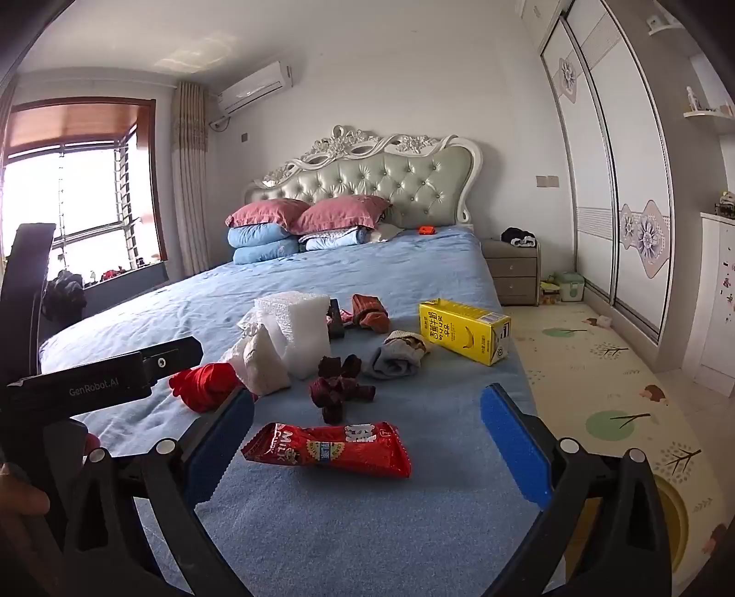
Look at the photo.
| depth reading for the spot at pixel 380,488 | 0.15m. |
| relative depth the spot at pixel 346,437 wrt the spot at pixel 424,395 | -0.07m. |
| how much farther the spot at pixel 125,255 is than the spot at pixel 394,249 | 0.83m. |
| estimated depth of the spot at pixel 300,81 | 1.95m. |
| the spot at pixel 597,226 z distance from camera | 1.32m. |
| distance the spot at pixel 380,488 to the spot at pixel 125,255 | 3.25m. |
